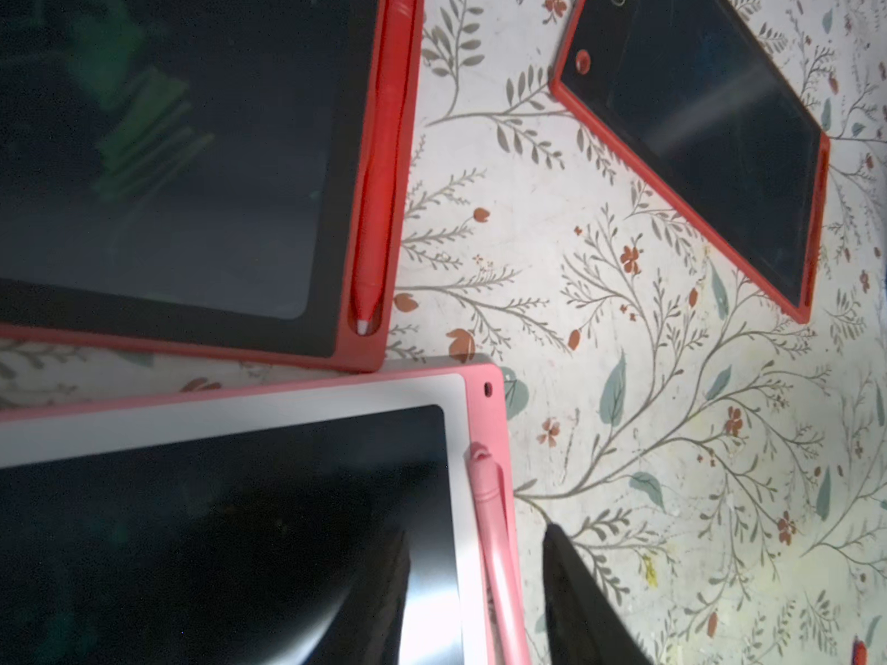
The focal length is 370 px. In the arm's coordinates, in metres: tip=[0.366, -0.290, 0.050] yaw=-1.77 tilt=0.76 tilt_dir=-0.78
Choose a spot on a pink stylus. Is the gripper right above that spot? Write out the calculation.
Pink stylus: at (493, 547)
Spot straight below the gripper: (432, 511)
Error right in the image ≈ 0.022 m
Error up in the image ≈ -0.014 m
Image right, in the arm's axes = (cos(yaw), sin(yaw)) = (cos(-1.77), sin(-1.77)) = (-0.198, -0.980)
Image up, in the arm's axes = (-sin(yaw), cos(yaw)) = (0.980, -0.198)
Move = error right × image right + error up × image up = 0.022 × (-0.198, -0.980) + (-0.014) × (0.980, -0.198) = (-0.018, -0.019) m
Target = tip + move = (0.366, -0.290) + (-0.018, -0.019) = (0.348, -0.309) m
Distance to move = √((-0.018)² + (-0.019)²) = 0.026 m
Lined up (within 0.02 m)? 0.026 ≥ 0.02, so no
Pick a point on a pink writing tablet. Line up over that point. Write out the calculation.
Pink writing tablet: at (172, 420)
Spot straight below the gripper: (432, 511)
Error right in the image ≈ -0.069 m
Error up in the image ≈ 0.029 m
Image right, in the arm's axes = (cos(yaw), sin(yaw)) = (cos(-1.77), sin(-1.77)) = (-0.198, -0.980)
Image up, in the arm's axes = (-sin(yaw), cos(yaw)) = (0.980, -0.198)
Move = error right × image right + error up × image up = -0.069 × (-0.198, -0.980) + 0.029 × (0.980, -0.198) = (0.042, 0.062) m
Target = tip + move = (0.366, -0.290) + (0.042, 0.062) = (0.408, -0.228) m
Distance to move = √(0.042² + 0.062²) = 0.075 m
Already lined up (within 0.02 m)? 0.075 ≥ 0.02, so no
